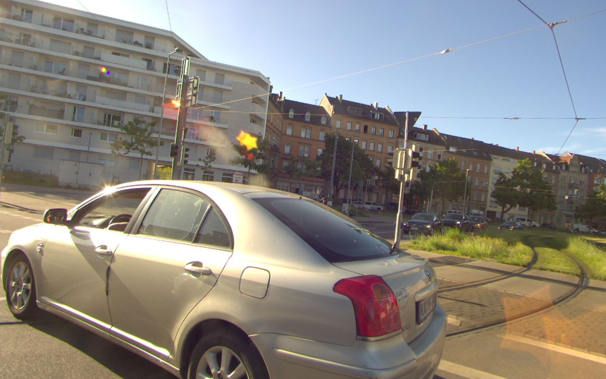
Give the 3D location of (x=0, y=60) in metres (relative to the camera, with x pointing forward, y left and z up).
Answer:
(44.13, 38.03, 15.52)

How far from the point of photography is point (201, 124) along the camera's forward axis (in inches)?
2005

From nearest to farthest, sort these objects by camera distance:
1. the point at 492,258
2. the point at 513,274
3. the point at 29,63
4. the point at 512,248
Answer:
the point at 513,274 < the point at 492,258 < the point at 512,248 < the point at 29,63

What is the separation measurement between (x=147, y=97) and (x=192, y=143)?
8.44 meters

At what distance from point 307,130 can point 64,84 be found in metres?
41.6

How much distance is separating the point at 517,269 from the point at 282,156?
61703 mm

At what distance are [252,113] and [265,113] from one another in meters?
3.87

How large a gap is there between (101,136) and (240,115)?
19.0m

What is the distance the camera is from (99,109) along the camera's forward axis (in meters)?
47.0

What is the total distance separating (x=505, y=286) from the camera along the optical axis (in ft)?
25.1

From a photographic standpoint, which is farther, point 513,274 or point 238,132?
point 238,132

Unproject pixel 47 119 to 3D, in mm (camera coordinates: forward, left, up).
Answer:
(45264, 32884, 8715)

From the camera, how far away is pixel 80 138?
161ft

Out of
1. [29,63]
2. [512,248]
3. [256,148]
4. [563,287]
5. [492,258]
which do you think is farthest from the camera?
[29,63]

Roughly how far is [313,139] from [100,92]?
38784 millimetres

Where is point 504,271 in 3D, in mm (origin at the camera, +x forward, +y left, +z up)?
(9889, -5590, -2191)

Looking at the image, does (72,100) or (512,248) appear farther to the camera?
(72,100)

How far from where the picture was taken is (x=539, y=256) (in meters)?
15.3

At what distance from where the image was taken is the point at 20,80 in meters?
44.9

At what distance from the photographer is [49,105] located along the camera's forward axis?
46207 mm

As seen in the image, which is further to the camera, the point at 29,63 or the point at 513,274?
the point at 29,63

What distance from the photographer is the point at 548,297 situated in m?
7.14

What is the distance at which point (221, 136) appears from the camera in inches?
2062
